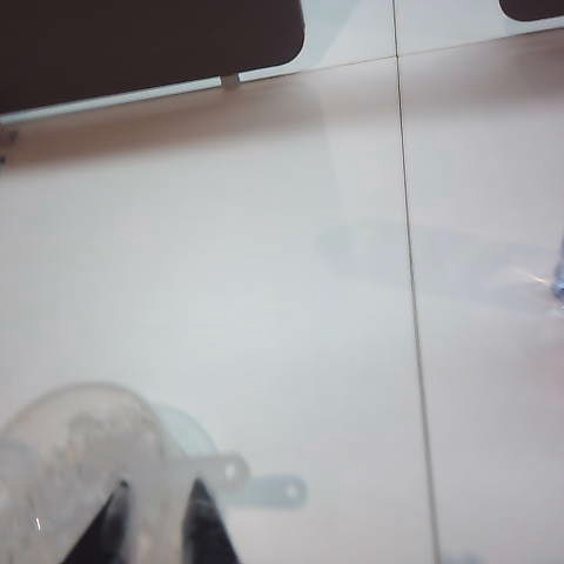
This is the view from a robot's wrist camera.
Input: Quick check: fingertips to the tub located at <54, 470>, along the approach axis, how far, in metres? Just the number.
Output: 0.204
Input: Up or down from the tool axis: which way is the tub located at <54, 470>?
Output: down
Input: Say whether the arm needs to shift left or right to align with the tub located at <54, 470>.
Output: left
